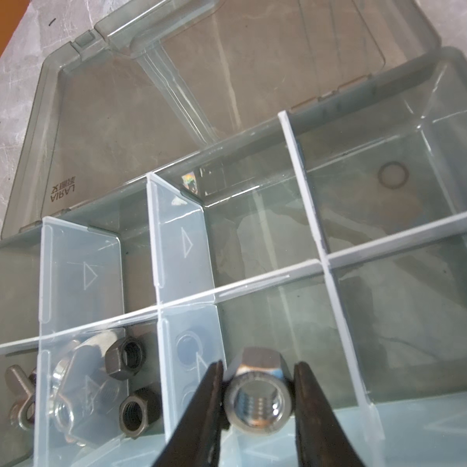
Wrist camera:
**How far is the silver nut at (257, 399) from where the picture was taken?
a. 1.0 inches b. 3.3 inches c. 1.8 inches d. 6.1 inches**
b. 3.3 inches

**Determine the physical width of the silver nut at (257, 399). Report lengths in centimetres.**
2.1 centimetres.

